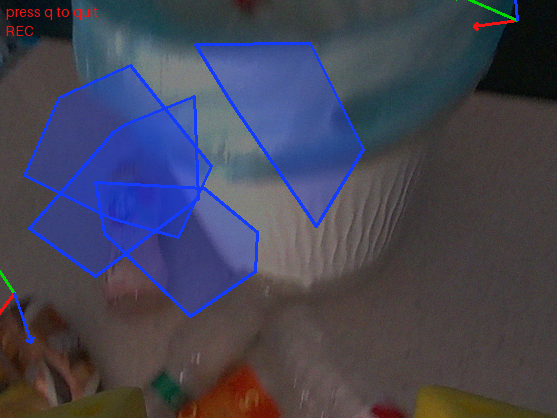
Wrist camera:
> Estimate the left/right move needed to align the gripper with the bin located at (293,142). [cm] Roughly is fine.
1 to the right
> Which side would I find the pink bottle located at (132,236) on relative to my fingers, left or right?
left
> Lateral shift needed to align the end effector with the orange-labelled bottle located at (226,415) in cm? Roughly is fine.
4 to the left
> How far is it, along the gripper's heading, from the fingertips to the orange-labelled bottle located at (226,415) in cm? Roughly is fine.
18
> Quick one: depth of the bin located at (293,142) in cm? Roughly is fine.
23
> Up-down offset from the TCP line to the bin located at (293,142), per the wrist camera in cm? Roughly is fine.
2 up
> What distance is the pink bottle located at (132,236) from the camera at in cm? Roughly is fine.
45
